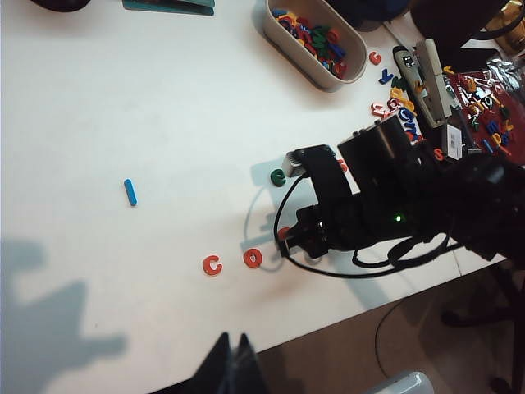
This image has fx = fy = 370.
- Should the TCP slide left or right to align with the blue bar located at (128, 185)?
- Going by the photo, left.
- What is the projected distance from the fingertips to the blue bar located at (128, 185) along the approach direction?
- 32 cm more.
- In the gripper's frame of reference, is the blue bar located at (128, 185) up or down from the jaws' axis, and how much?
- It's 12 cm down.
